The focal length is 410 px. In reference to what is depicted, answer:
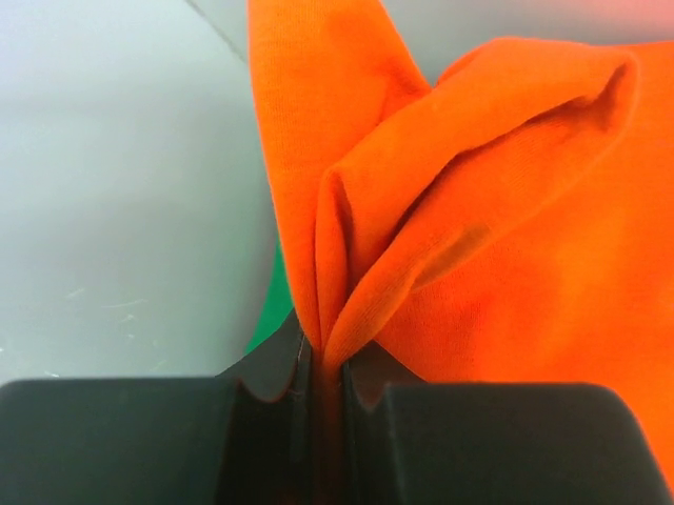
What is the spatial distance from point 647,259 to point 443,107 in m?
0.112

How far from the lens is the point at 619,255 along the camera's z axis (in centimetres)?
16.8

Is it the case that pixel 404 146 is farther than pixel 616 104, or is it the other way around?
pixel 616 104

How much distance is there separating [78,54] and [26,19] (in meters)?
0.020

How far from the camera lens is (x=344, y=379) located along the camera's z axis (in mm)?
88

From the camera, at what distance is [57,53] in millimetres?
166

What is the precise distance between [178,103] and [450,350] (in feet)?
0.595

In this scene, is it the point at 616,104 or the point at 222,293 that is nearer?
the point at 616,104

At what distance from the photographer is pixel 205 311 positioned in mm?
261

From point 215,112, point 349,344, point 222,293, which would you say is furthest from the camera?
point 222,293

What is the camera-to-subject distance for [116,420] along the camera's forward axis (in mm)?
32

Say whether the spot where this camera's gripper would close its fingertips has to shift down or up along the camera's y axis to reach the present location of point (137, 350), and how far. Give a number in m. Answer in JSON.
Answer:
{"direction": "down", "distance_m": 0.033}

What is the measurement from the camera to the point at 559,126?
153 mm

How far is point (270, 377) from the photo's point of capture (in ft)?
0.256

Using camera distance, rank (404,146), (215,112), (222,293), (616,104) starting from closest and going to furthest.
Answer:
1. (404,146)
2. (616,104)
3. (215,112)
4. (222,293)

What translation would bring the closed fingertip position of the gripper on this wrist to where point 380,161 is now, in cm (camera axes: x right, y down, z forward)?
(1.7, -4.7, -2.4)

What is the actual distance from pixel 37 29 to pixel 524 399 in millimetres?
206

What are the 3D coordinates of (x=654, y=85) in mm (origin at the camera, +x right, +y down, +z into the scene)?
(132, -69, 165)

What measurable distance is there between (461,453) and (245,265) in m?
0.261

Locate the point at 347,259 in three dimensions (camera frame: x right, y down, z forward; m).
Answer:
(0.005, 0.001, 0.119)

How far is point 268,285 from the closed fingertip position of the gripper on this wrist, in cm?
16.4

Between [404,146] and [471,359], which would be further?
[471,359]

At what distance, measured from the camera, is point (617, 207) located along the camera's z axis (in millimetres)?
168

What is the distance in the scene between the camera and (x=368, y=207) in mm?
122

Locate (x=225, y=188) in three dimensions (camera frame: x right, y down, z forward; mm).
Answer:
(-64, -42, 256)

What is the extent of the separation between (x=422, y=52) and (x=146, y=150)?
0.145m

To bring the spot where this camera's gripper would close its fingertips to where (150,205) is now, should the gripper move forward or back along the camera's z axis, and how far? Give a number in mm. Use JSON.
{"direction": "forward", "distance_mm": 65}
